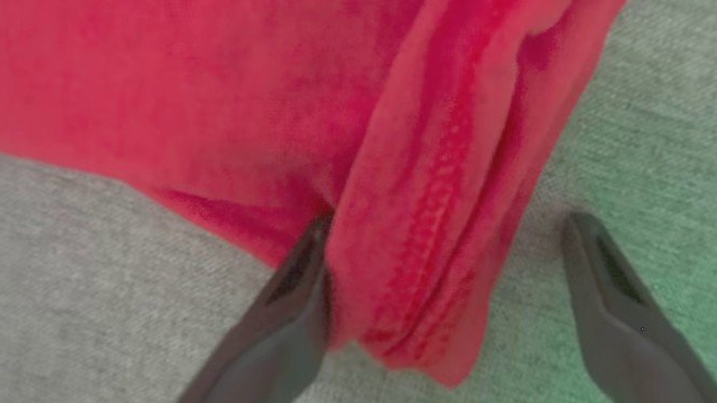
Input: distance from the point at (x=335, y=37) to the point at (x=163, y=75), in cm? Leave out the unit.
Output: 3.0
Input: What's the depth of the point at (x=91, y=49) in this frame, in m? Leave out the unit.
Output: 0.096
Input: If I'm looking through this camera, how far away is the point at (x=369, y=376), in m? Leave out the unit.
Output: 0.108
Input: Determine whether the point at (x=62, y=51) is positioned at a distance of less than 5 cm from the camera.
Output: no
